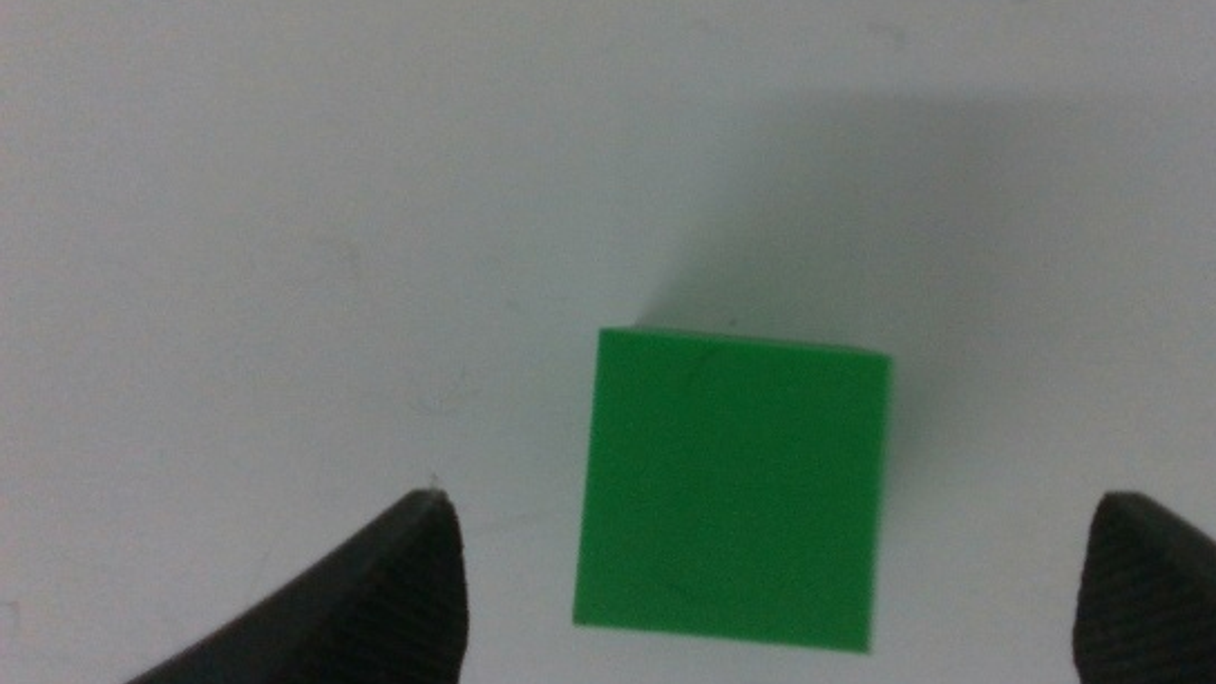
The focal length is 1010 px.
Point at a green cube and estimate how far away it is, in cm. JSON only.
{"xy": [732, 488], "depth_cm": 16.5}
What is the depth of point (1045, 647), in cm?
21.0
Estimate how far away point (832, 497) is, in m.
0.17
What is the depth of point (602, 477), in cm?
16.5
